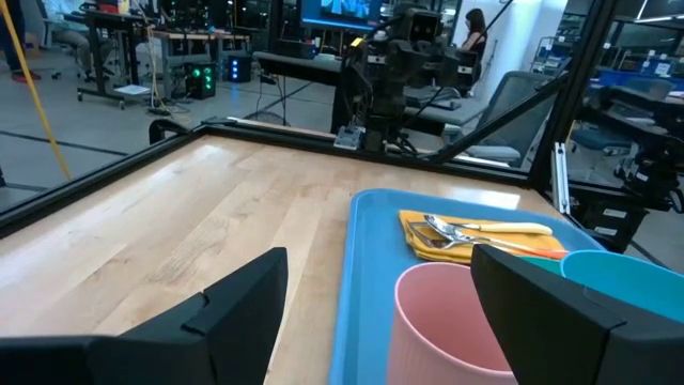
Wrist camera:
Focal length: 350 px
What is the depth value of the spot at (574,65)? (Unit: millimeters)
634
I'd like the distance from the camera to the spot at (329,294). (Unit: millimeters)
343
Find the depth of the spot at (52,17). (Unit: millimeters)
3834
